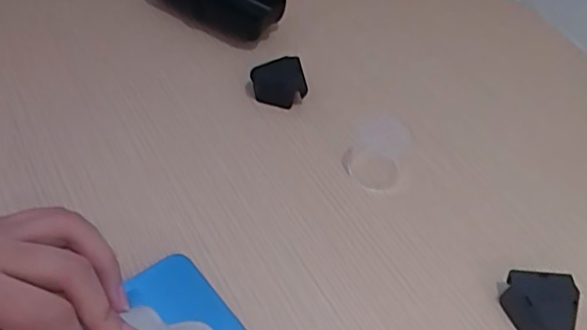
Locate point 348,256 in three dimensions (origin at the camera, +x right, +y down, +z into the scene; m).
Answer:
(0.032, 0.054, 0.333)

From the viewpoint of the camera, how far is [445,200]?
1.197ft

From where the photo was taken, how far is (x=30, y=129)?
36.9 centimetres

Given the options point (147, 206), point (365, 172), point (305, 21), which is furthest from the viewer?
point (305, 21)

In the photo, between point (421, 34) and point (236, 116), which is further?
point (421, 34)

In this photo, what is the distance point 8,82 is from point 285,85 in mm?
198

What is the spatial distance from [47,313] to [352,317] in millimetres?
156

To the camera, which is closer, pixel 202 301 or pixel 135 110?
pixel 202 301

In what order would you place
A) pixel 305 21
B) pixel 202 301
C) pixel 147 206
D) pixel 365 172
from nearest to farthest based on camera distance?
pixel 202 301
pixel 147 206
pixel 365 172
pixel 305 21

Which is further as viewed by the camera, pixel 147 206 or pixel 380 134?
pixel 380 134

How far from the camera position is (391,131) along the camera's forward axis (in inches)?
15.44

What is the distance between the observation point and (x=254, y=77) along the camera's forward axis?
0.400 m

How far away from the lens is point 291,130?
0.389 m

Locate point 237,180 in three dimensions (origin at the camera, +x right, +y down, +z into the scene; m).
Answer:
(-0.035, 0.009, 0.351)

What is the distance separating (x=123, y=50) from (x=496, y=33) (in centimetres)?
29.7

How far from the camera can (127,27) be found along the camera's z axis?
45.0 cm

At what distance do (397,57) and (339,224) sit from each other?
0.584 feet

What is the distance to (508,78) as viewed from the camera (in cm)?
43.6

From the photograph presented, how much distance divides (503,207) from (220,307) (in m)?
0.191

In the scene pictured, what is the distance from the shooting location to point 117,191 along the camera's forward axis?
0.341m

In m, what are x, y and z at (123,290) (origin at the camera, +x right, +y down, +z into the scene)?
(-0.088, 0.064, 0.285)

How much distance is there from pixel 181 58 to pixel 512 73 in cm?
25.0

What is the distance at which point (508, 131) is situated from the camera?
0.402m
